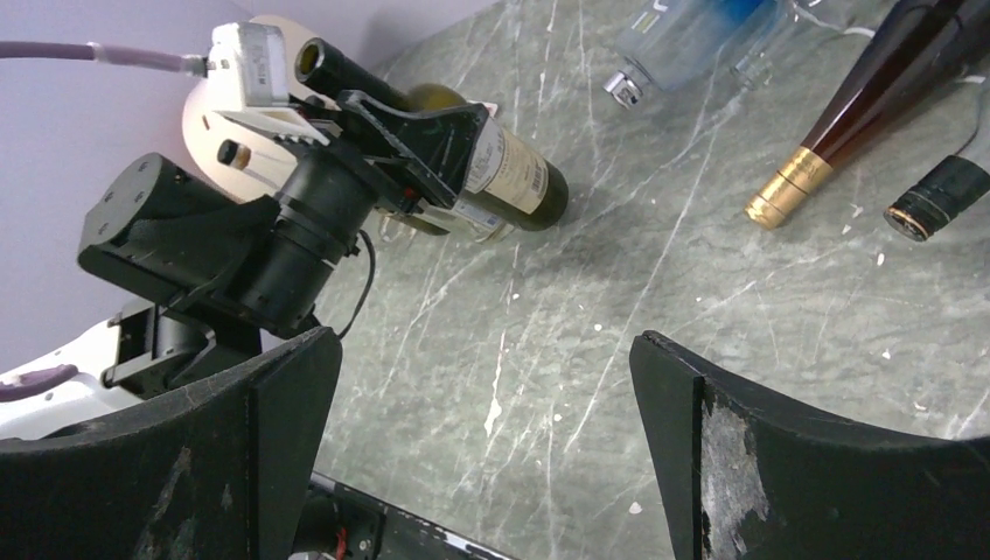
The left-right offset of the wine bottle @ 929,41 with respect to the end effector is 28 cm right.
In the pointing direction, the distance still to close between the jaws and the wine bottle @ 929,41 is 24 cm.
